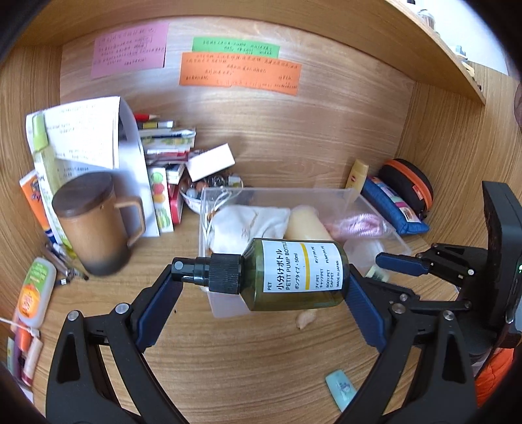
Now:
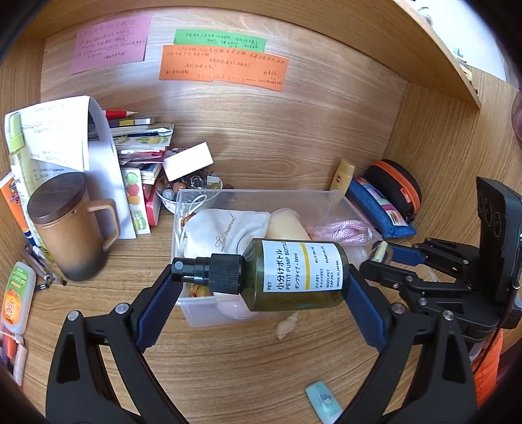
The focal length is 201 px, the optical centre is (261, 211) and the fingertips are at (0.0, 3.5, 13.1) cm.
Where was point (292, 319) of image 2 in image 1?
[313, 310]
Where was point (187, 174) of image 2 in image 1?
[210, 174]
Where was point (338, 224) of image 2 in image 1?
[355, 218]
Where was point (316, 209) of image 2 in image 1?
[333, 207]
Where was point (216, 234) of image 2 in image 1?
[242, 227]
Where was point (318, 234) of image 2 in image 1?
[336, 228]
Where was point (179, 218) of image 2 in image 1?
[205, 213]
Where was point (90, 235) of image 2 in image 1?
[114, 231]
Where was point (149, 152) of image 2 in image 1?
[175, 152]
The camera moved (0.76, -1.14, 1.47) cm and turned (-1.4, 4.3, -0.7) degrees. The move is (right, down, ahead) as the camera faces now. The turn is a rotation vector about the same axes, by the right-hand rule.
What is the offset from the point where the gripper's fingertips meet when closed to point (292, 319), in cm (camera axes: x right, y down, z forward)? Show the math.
Match in image 1: (313, 310)
Lens distortion: too large to triangulate
Estimated depth ~ 20.0 cm
Right of the camera ~ 3.5 cm
Down from the camera ~ 12.2 cm
From the fingertips = (right, down, depth) - fingertips = (3.5, 12.2, 20.0) - (0.0, 3.5, 13.1) = (3.5, 8.7, 6.9) cm
If I closed now, would that point be between the fingertips? no
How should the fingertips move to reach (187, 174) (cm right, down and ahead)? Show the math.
Match in image 1: (210, 174)
Lens distortion: small
Corrected for the turn = (210, 174) rotated by (1.4, -4.3, 0.7) degrees = (194, 167)
Parallax in x = 194 - 187 = 7 px, too small to triangulate
Estimated depth ~ 28.6 cm
Right of the camera ~ -11.1 cm
Down from the camera ~ -5.7 cm
From the fingertips = (right, down, depth) - fingertips = (-11.1, -5.7, 28.6) - (0.0, 3.5, 13.1) = (-11.1, -9.2, 15.5) cm
If I closed now, would that point be between the fingertips? no
